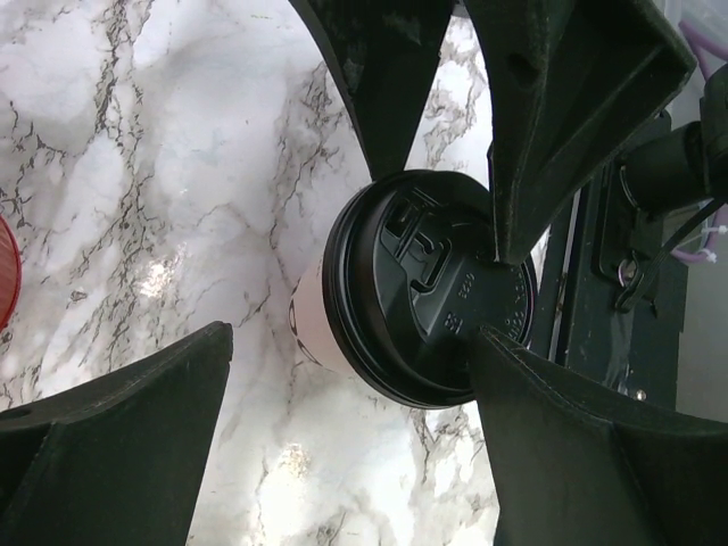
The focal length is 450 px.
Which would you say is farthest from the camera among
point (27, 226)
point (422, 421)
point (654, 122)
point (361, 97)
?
point (654, 122)

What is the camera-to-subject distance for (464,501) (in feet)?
0.92

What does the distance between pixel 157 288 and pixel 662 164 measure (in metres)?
0.38

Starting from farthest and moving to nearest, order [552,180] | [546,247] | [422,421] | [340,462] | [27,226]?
[546,247] → [422,421] → [340,462] → [27,226] → [552,180]

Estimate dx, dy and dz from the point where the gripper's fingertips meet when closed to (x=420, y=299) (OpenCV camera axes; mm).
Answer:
(24, -12, 1)

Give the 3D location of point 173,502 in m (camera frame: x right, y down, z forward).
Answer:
(-0.046, 0.054, 0.106)

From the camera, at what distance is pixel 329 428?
0.25 m

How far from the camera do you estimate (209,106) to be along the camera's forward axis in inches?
10.23

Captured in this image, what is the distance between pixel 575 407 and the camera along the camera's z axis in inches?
3.09

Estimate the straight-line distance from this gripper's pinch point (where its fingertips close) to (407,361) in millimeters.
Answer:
22

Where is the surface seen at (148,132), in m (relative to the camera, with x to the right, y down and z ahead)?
(-0.120, -0.080, 0.243)

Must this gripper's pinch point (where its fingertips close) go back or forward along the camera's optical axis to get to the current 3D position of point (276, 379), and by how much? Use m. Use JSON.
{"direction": "forward", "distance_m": 0.098}

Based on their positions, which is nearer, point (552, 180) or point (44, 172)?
point (552, 180)

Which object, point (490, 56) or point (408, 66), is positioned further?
point (408, 66)

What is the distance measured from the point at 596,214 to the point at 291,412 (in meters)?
0.30

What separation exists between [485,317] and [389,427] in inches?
5.36

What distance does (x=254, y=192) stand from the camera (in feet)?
0.86

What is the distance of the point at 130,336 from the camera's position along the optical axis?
222 mm

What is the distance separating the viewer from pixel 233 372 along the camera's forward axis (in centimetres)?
23.8

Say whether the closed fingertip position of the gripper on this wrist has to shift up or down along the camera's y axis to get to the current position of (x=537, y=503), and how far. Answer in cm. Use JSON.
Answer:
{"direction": "down", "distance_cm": 2.8}

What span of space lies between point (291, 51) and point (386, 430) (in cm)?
24.7

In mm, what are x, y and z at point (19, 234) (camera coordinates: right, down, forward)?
(-166, -21, 211)

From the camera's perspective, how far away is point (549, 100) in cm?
12.4

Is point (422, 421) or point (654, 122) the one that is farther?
point (654, 122)

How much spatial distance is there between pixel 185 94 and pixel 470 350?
0.716 feet

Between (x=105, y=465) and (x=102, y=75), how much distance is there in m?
0.24

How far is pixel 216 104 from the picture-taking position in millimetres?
262
